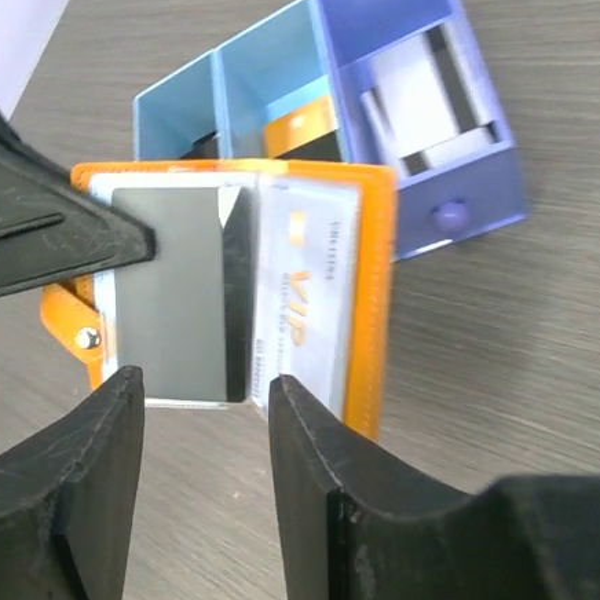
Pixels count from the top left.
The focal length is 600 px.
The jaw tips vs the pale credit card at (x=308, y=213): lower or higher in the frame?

Lower.

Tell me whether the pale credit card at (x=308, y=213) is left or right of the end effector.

Right.

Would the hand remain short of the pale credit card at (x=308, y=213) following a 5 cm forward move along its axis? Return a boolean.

True

